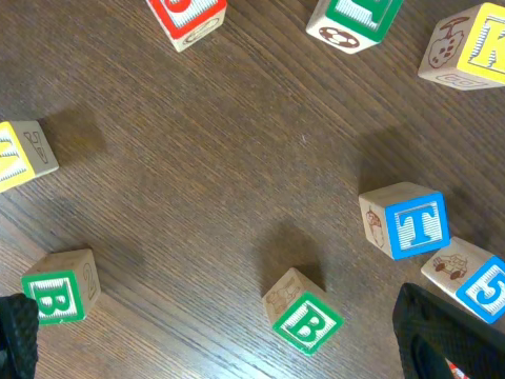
How far forward until the jaws are level with the cube at (7, 154), in meters? Digits only.

0.087

The red-printed block at (189, 17): does the gripper go up or down in its camera picture to point straight at it?

up

With respect to the gripper, is the cube at (7, 154) located on the left or on the right?

left

